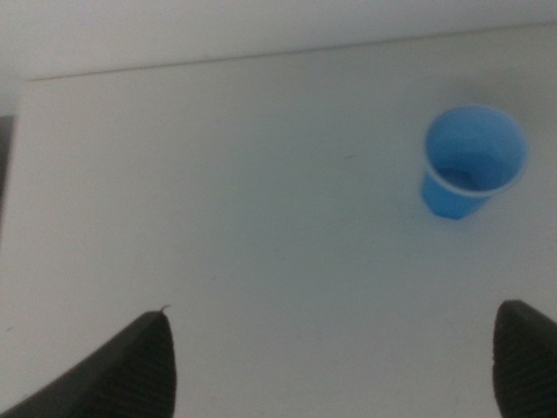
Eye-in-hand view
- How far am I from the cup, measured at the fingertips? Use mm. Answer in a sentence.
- Distance is 328 mm.
